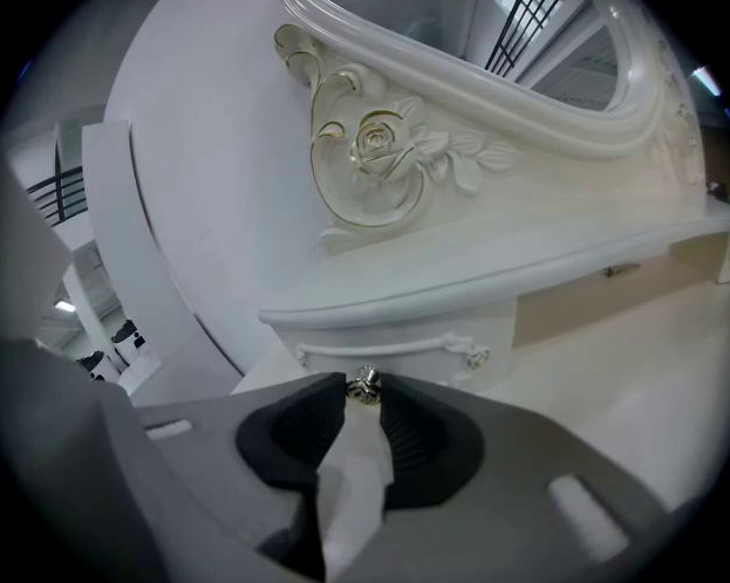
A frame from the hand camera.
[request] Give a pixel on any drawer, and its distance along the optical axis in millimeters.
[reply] [397, 361], 107 millimetres
